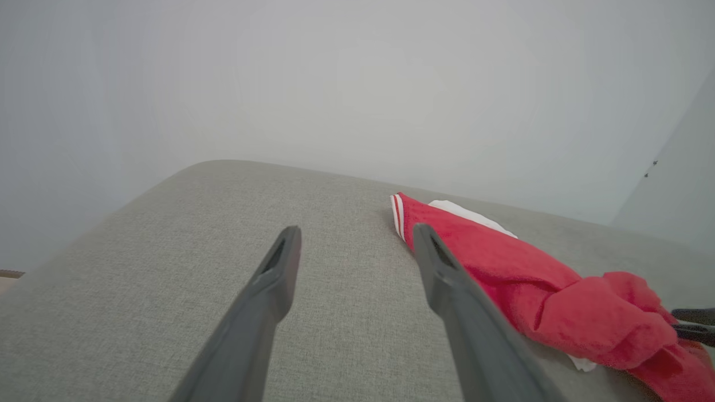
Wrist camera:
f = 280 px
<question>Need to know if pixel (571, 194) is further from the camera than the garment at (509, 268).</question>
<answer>yep</answer>
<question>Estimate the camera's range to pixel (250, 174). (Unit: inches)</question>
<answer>Its depth is about 18.9 inches.</answer>
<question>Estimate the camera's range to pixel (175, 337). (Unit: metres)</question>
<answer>It's about 0.226 metres away.</answer>
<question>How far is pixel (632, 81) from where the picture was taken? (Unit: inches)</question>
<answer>It's about 22.6 inches away.</answer>
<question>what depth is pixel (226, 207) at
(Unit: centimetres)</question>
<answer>I'd estimate 38.1 centimetres.</answer>
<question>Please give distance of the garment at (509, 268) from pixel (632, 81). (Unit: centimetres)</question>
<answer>They're about 63.3 centimetres apart.</answer>
